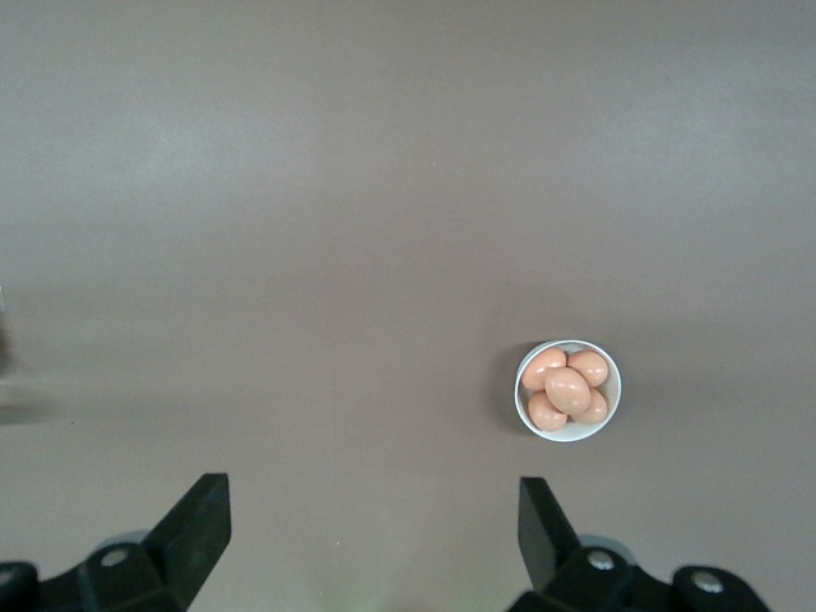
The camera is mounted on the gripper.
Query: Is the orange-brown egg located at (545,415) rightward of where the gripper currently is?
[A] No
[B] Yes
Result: [B]
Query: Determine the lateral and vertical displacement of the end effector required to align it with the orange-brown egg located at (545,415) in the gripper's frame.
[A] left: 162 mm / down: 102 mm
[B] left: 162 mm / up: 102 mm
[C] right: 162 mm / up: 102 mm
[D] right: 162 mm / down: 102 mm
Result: [D]
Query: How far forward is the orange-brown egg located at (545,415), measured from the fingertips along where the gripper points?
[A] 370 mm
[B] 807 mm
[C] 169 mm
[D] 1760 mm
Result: [A]
